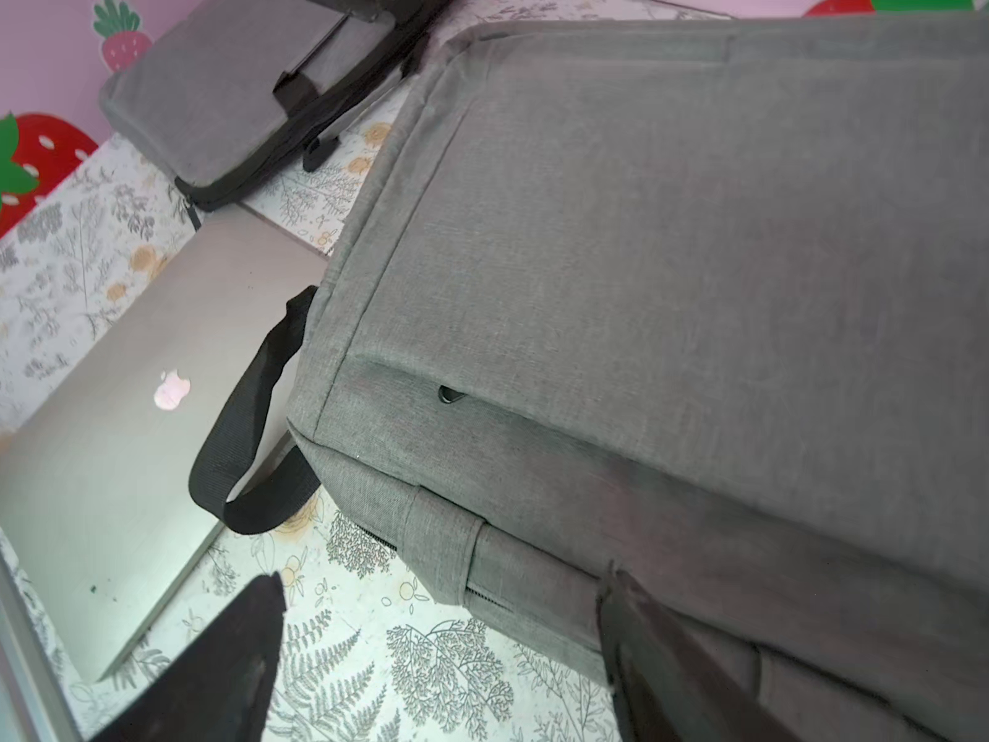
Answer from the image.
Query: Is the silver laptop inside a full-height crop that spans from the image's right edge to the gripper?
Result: no
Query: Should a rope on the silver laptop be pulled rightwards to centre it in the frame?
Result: yes
